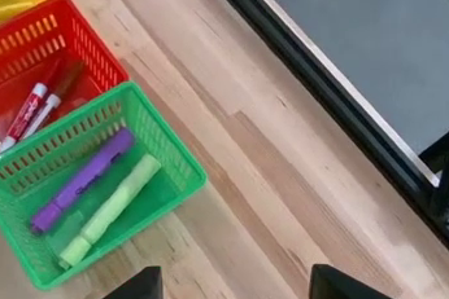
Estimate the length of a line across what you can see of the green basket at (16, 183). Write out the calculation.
Real size: about 15.1 cm
Opposite edges: (4, 235), (171, 130)
Apparent size = sqrt((171 - 4)^2 + (235 - 130)^2) = 197 px
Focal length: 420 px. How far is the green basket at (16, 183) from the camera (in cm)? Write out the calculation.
Depth = focal length * real size / apparent size = 420 * 15.1 / 197 = 32.2 cm
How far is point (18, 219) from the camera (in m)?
0.35
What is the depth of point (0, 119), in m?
0.39
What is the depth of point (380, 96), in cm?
143.2
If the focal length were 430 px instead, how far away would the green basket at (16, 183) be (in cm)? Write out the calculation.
Depth = focal length * real size / apparent size = 430 * 15.1 / 197 = 33.0 cm
